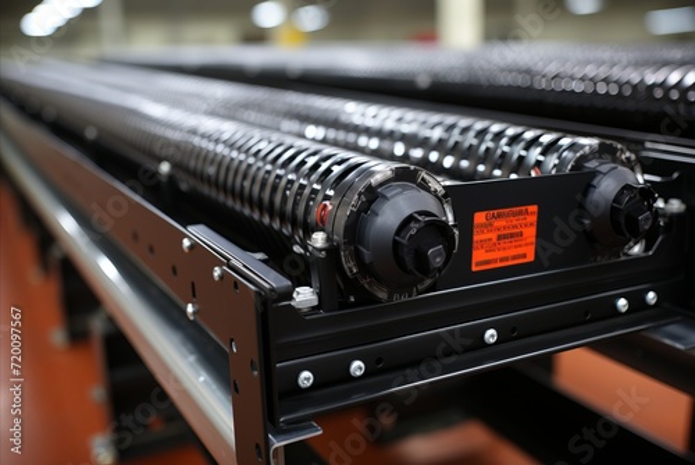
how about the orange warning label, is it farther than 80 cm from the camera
Yep.

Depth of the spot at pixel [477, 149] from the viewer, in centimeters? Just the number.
124.8

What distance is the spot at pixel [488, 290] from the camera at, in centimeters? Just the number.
104.5

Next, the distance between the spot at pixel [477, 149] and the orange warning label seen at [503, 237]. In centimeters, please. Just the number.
22.9

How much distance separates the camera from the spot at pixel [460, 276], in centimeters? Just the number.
103.7

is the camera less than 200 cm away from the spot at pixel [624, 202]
Yep.

